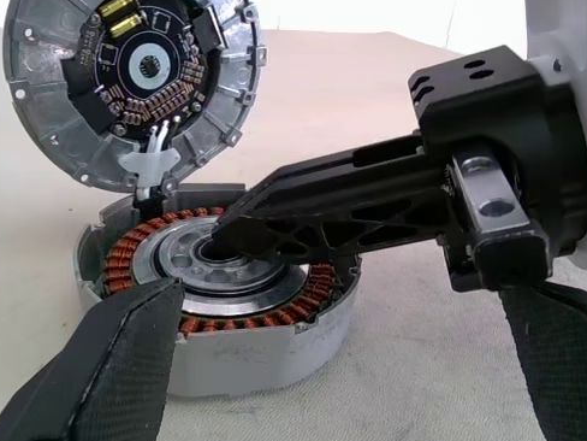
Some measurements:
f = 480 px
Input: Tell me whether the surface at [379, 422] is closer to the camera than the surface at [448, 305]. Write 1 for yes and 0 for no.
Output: 1
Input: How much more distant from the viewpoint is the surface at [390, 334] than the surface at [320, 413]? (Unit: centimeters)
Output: The surface at [390, 334] is farther from the camera than the surface at [320, 413] by 3.1 cm.
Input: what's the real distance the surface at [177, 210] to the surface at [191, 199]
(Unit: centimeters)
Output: The surface at [177, 210] and the surface at [191, 199] sit about 0.7 cm from each other.
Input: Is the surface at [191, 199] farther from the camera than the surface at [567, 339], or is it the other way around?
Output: Of the pair the surface at [191, 199] and the surface at [567, 339], the one farther out is the surface at [191, 199].
